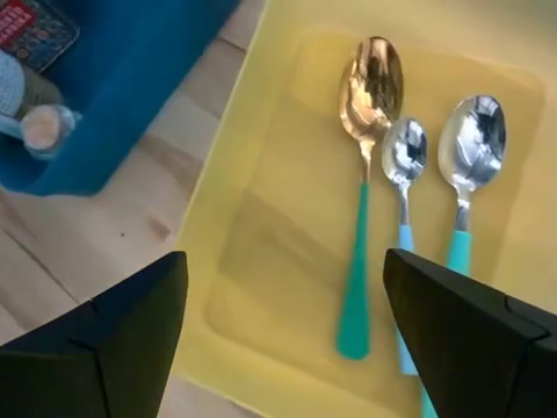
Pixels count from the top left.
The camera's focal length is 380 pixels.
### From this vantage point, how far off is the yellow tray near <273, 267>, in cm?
26.0

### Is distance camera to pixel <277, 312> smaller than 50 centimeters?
yes

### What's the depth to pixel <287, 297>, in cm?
25.5

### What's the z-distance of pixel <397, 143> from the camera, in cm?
24.5

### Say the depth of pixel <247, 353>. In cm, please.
25.3

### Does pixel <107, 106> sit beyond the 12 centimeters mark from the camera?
yes

